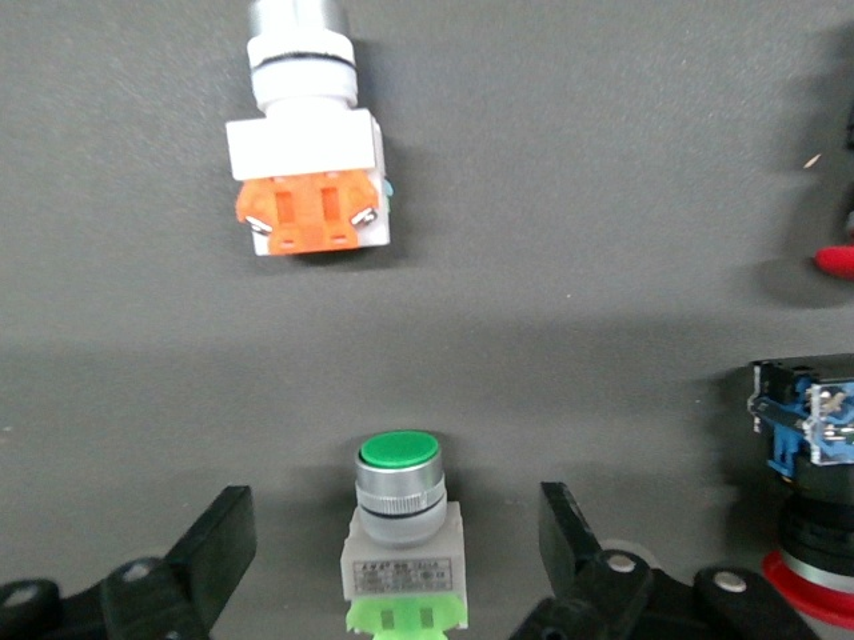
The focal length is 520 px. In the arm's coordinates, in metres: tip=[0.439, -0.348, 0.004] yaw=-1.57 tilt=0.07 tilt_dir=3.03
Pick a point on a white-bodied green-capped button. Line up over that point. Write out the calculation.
White-bodied green-capped button: at (402, 535)
Spot straight below the gripper: (398, 521)
Error right in the image: about 0.002 m
Error up in the image: about 0.001 m
Image right, in the arm's axes = (cos(yaw), sin(yaw)) = (cos(-1.57), sin(-1.57)) = (0.001, -1.000)
Image up, in the arm's axes = (-sin(yaw), cos(yaw)) = (1.000, 0.001)
Move = error right * image right + error up * image up = 0.002 * (0.001, -1.000) + 0.001 * (1.000, 0.001) = (0.001, -0.002) m
Goal = tip + move = (0.439, -0.348) + (0.001, -0.002) = (0.440, -0.350) m
Length of the move = sqrt(0.001^2 + (-0.002)^2) = 0.002 m
Lined up before the move (within 0.02 m)? 0.002 < 0.02, so yes
